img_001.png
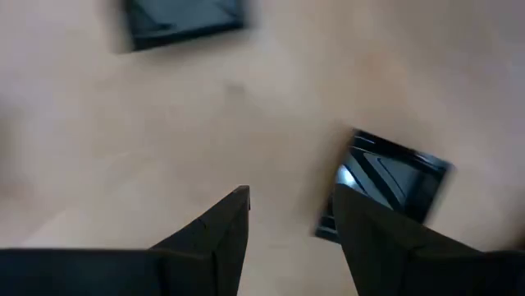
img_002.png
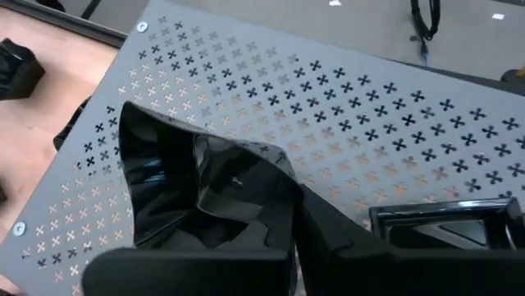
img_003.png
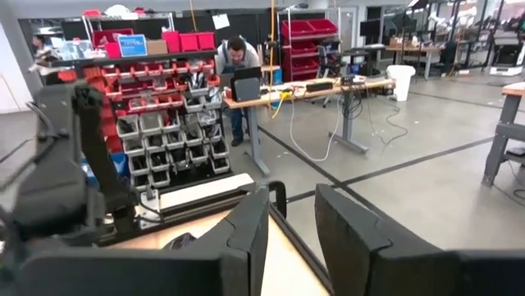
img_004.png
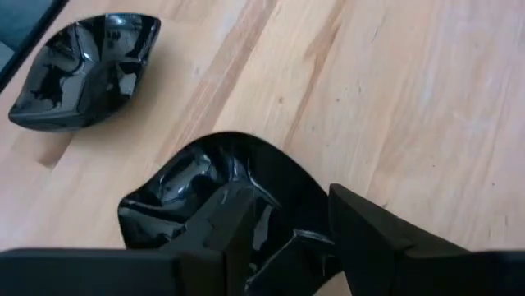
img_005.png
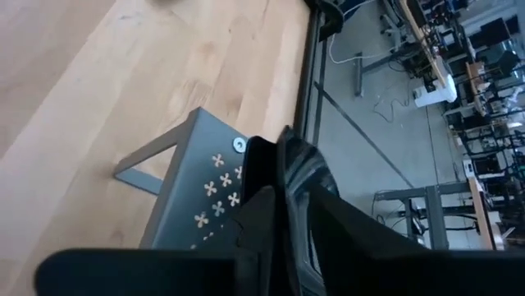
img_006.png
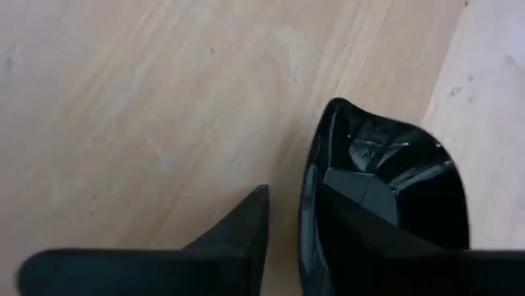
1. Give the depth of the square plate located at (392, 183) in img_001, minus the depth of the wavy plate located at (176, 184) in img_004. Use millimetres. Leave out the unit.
27
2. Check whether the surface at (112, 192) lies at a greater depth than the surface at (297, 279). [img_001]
no
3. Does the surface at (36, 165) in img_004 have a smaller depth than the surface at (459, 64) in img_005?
yes
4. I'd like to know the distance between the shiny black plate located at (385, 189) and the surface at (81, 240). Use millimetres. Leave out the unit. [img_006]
113
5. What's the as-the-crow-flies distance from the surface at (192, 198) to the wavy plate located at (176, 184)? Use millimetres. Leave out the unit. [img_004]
10
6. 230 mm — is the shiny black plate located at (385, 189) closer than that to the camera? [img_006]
yes
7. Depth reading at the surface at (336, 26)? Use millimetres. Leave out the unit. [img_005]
662
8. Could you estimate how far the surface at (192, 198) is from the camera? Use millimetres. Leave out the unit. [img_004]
127
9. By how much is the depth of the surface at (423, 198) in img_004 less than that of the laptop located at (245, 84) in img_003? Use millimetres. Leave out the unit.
2256
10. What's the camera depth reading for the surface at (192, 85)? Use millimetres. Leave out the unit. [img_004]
172
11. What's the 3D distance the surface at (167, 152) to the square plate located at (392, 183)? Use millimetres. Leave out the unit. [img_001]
130
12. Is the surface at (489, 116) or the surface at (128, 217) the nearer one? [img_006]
surface at (128, 217)
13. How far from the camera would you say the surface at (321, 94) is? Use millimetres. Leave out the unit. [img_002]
166
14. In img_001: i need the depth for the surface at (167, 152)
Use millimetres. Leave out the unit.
142
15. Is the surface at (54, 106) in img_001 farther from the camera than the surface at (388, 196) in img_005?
no
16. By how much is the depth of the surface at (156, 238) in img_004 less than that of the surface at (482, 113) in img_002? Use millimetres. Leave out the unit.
21
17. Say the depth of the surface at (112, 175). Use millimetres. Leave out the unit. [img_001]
141
